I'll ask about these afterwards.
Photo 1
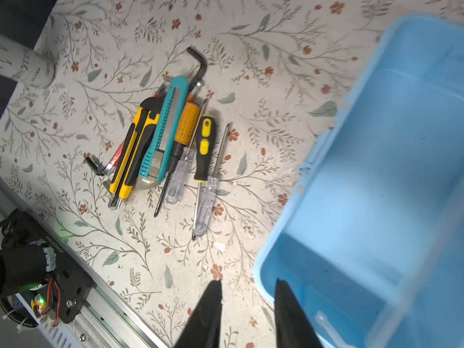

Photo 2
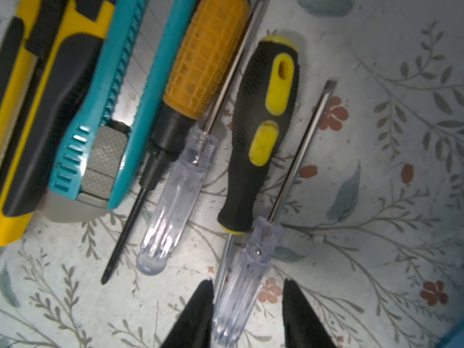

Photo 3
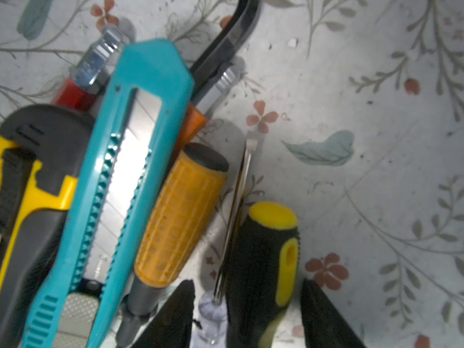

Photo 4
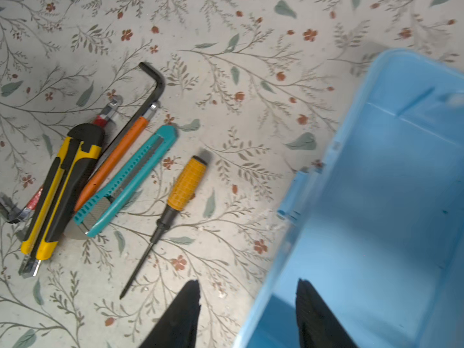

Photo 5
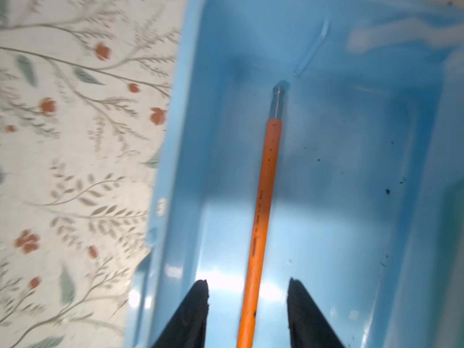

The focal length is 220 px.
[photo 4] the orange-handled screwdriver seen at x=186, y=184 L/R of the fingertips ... left
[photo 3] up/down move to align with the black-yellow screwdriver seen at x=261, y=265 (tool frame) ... up by 0.026 m
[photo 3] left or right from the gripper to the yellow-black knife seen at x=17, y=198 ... left
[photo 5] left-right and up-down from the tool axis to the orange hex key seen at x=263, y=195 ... right by 0.012 m / up by 0.005 m
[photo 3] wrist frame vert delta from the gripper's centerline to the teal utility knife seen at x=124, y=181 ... up by 0.046 m
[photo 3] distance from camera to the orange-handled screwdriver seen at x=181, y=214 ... 0.080 m
